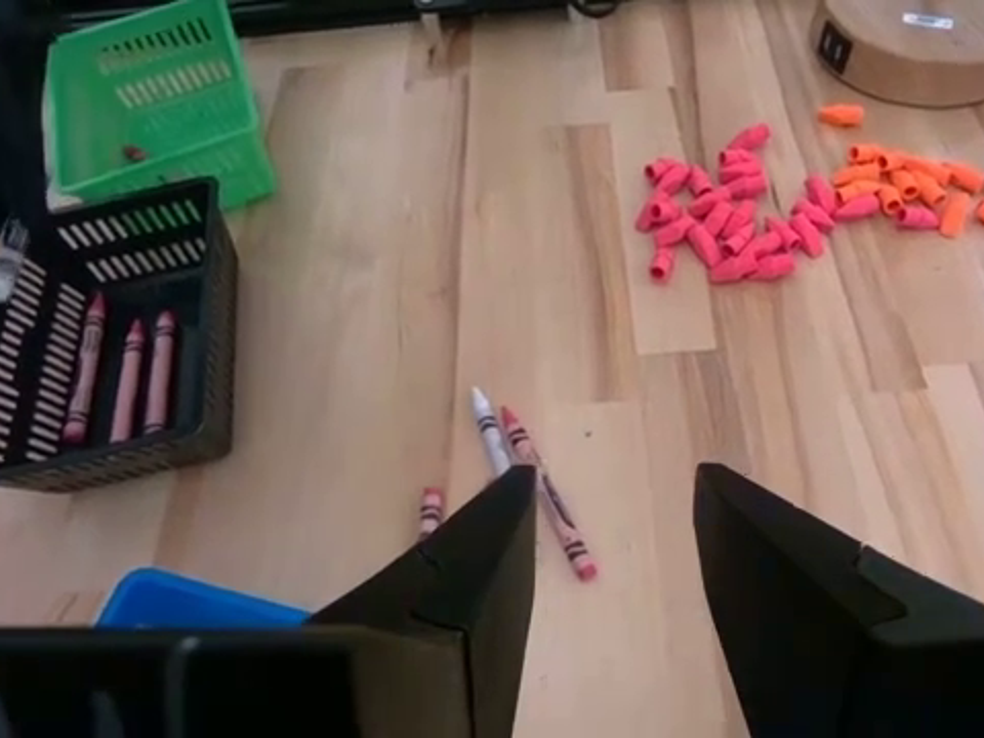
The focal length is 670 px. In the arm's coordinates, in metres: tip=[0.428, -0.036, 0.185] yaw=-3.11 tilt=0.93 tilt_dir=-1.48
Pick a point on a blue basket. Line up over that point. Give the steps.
Blue basket: pixel (160, 601)
Going straight down, the gripper lands at: (618, 674)
Gap right in the image ≈ -0.170 m
Gap up in the image ≈ 0.018 m
Image right, in the arm's axes = (cos(yaw), sin(yaw)) = (cos(-3.11), sin(-3.11)) = (-1.000, -0.032)
Image up, in the arm's axes = (-sin(yaw), cos(yaw)) = (0.032, -1.000)
Move = gap right × image right + gap up × image up = -0.170 × (-1.000, -0.032) + 0.018 × (0.032, -1.000) = (0.171, -0.013) m
Target = tip + move = (0.428, -0.036) + (0.171, -0.013) = (0.599, -0.049) m
Length of the move = √(0.171² + (-0.013)²) = 0.171 m
Already lined up (within 0.02 m)? 0.171 ≥ 0.02, so no
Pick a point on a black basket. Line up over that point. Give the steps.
Black basket: pixel (138, 247)
Going straight down, the gripper lands at: (618, 674)
Gap right in the image ≈ -0.257 m
Gap up in the image ≈ 0.215 m
Image right, in the arm's axes = (cos(yaw), sin(yaw)) = (cos(-3.11), sin(-3.11)) = (-1.000, -0.032)
Image up, in the arm's axes = (-sin(yaw), cos(yaw)) = (0.032, -1.000)
Move = gap right × image right + gap up × image up = -0.257 × (-1.000, -0.032) + 0.215 × (0.032, -1.000) = (0.264, -0.207) m
Target = tip + move = (0.428, -0.036) + (0.264, -0.207) = (0.692, -0.243) m
Length of the move = √(0.264² + (-0.207)²) = 0.335 m
Already lined up (within 0.02 m)? 0.335 ≥ 0.02, so no
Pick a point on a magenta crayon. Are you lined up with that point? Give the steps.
Magenta crayon: pixel (519, 441)
Going straight down, the gripper lands at: (618, 674)
Gap right in the image ≈ -0.042 m
Gap up in the image ≈ 0.100 m
Image right, in the arm's axes = (cos(yaw), sin(yaw)) = (cos(-3.11), sin(-3.11)) = (-1.000, -0.032)
Image up, in the arm's axes = (-sin(yaw), cos(yaw)) = (0.032, -1.000)
Move = gap right × image right + gap up × image up = -0.042 × (-1.000, -0.032) + 0.100 × (0.032, -1.000) = (0.045, -0.099) m
Target = tip + move = (0.428, -0.036) + (0.045, -0.099) = (0.473, -0.135) m
Length of the move = √(0.045² + (-0.099)²) = 0.109 m
Lined up (within 0.02 m)? 0.109 ≥ 0.02, so no
